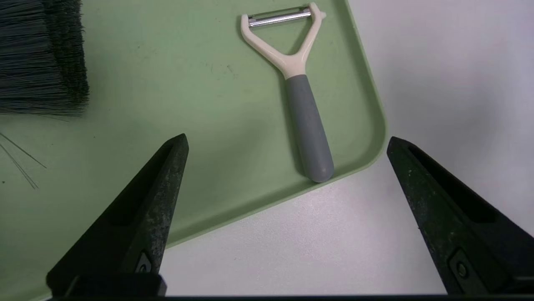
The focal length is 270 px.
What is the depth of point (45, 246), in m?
0.196
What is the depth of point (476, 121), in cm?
25.5
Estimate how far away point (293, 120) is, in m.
0.215
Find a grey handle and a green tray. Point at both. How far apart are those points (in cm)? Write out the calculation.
Grey handle: at (316, 156), depth ≈ 20.9 cm
Green tray: at (182, 80), depth ≈ 21.1 cm
Gap across the image ≈ 12.0 cm
Depth gap = 21.1 - 20.9 = 0.2 cm
Distance = √(gap across the image² + depth gap²) = √(12.0² + 0.2²) = 12.0 cm
